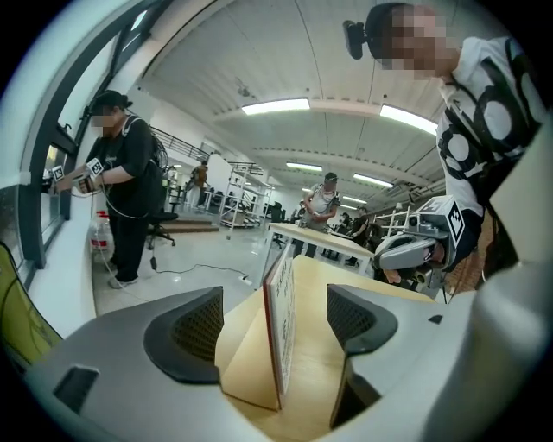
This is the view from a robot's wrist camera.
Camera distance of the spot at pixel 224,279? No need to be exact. around 135 centimetres
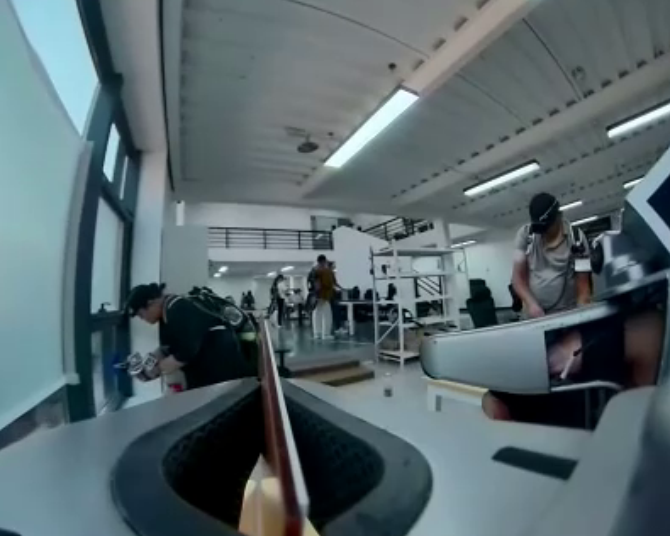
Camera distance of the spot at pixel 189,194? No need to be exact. around 309 centimetres
